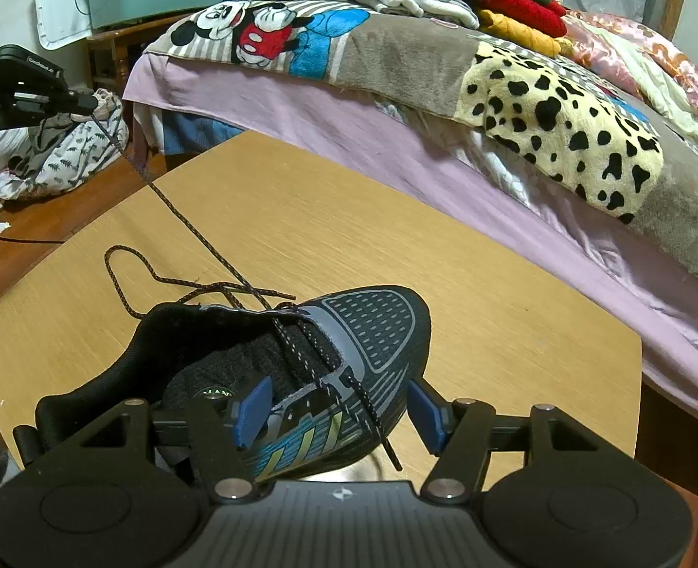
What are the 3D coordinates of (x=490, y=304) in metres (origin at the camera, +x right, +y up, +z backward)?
(0.144, -0.020, -0.348)

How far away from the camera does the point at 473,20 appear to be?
52.5cm

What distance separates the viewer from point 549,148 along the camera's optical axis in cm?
39.6

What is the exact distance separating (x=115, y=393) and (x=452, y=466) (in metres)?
0.179

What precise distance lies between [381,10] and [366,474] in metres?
0.630

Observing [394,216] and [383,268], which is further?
[394,216]

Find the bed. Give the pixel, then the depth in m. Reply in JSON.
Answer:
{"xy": [441, 129], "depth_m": 0.452}

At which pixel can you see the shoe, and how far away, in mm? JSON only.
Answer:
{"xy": [295, 377], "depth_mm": 198}

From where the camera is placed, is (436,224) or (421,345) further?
(436,224)

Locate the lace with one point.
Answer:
(183, 222)

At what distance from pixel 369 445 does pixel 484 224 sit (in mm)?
354

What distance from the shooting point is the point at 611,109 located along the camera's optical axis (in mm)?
364

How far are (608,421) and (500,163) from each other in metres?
0.345

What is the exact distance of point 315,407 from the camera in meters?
0.185

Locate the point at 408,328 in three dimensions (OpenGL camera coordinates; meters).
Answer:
(0.041, -0.030, -0.245)

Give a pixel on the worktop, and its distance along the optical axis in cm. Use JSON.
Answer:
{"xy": [320, 222], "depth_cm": 39.0}

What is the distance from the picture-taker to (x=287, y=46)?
0.468 m

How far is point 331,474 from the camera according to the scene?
0.730ft

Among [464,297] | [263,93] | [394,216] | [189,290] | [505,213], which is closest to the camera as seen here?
[189,290]

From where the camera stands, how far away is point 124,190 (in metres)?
0.890

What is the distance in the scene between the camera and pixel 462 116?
416mm
